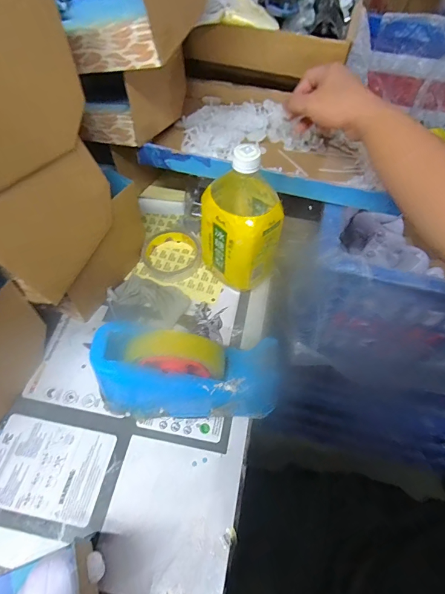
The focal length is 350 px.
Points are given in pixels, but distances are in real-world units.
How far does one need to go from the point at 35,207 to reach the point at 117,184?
0.133 meters

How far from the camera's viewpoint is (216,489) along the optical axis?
0.377 meters

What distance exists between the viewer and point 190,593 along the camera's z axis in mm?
332

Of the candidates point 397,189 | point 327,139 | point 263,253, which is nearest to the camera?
point 397,189

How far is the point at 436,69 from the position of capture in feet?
2.990

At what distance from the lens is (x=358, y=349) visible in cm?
59.8

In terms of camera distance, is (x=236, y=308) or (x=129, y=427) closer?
(x=129, y=427)

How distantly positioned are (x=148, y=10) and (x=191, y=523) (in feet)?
1.634

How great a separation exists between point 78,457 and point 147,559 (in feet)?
0.408

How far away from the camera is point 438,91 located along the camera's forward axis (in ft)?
3.137

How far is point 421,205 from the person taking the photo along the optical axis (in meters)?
0.360

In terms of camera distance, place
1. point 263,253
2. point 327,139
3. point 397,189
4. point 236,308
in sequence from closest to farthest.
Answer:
point 397,189 < point 263,253 < point 236,308 < point 327,139

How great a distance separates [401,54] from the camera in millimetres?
908

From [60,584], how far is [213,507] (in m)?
0.166

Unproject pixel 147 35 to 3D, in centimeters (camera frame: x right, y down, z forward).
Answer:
(-7.3, -25.7, 34.8)

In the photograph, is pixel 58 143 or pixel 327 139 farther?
pixel 327 139

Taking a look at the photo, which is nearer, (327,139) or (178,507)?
(178,507)

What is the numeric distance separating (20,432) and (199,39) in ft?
1.926

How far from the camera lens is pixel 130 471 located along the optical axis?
15.08 inches

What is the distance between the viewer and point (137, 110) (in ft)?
1.441

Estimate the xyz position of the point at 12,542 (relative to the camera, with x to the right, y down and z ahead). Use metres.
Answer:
(-0.206, 0.240, 0.347)

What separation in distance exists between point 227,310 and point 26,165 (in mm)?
291

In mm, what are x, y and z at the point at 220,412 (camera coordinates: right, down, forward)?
(-2, 136, 415)
